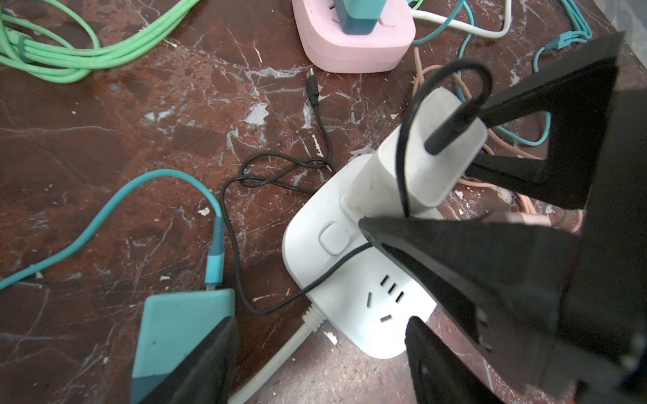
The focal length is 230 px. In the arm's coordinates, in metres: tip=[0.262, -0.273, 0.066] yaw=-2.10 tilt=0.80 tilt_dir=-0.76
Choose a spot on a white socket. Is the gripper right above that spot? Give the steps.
White socket: at (349, 279)
Spot straight below the gripper: (303, 316)
Gap right in the picture ≈ 0.024 m
Gap up in the picture ≈ 0.019 m
Picture right, in the arm's axes = (cos(yaw), sin(yaw)) = (cos(-2.10), sin(-2.10)) = (-0.505, -0.863)
Picture up, in the arm's axes = (-sin(yaw), cos(yaw)) = (0.863, -0.505)
Move = gap right * picture right + gap up * picture up = 0.024 * (-0.505, -0.863) + 0.019 * (0.863, -0.505) = (0.004, -0.030) m
Goal = tip + move = (0.262, -0.273) + (0.004, -0.030) = (0.266, -0.303) m
Length of the move = sqrt(0.004^2 + (-0.030)^2) = 0.030 m
Lined up (within 0.02 m)? 0.030 >= 0.02, so no
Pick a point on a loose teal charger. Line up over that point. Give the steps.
Loose teal charger: at (179, 328)
Spot straight below the gripper: (303, 316)
Gap right in the picture ≈ -0.063 m
Gap up in the picture ≈ -0.002 m
Picture right, in the arm's axes = (cos(yaw), sin(yaw)) = (cos(-2.10), sin(-2.10)) = (-0.505, -0.863)
Picture up, in the arm's axes = (-sin(yaw), cos(yaw)) = (0.863, -0.505)
Move = gap right * picture right + gap up * picture up = -0.063 * (-0.505, -0.863) + (-0.002) * (0.863, -0.505) = (0.030, 0.055) m
Goal = tip + move = (0.262, -0.273) + (0.030, 0.055) = (0.292, -0.218) m
Length of the move = sqrt(0.030^2 + 0.055^2) = 0.063 m
Already lined up (within 0.02 m)? 0.063 >= 0.02, so no
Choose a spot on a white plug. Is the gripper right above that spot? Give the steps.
White plug: at (430, 167)
Spot straight below the gripper: (303, 316)
Gap right in the picture ≈ 0.038 m
Gap up in the picture ≈ 0.058 m
Picture right, in the arm's axes = (cos(yaw), sin(yaw)) = (cos(-2.10), sin(-2.10)) = (-0.505, -0.863)
Picture up, in the arm's axes = (-sin(yaw), cos(yaw)) = (0.863, -0.505)
Move = gap right * picture right + gap up * picture up = 0.038 * (-0.505, -0.863) + 0.058 * (0.863, -0.505) = (0.031, -0.062) m
Goal = tip + move = (0.262, -0.273) + (0.031, -0.062) = (0.293, -0.335) m
Length of the move = sqrt(0.031^2 + (-0.062)^2) = 0.069 m
Lined up (within 0.02 m)? 0.069 >= 0.02, so no
